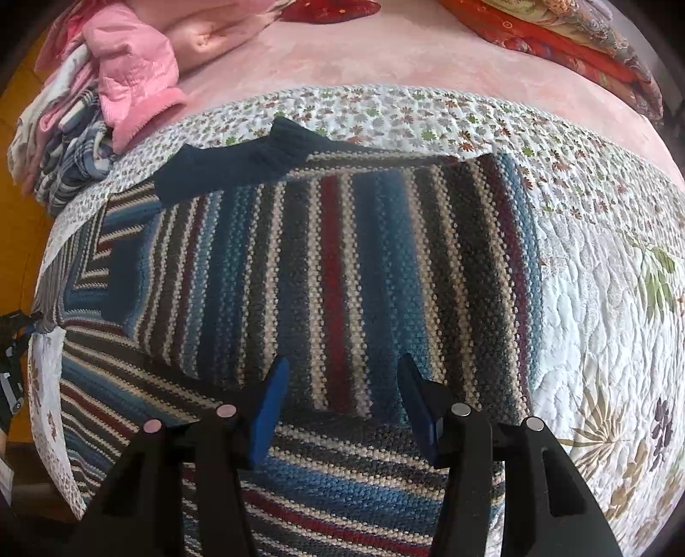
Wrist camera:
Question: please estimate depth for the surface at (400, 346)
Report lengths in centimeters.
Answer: Its depth is about 13.9cm.

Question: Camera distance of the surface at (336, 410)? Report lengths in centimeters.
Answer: 13.5cm.

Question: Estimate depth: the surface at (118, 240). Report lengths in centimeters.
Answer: 21.6cm, roughly.

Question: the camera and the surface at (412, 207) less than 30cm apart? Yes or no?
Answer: yes

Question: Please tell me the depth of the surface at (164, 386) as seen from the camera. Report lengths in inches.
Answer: About 6.3in.

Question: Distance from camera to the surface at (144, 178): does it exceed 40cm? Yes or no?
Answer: no

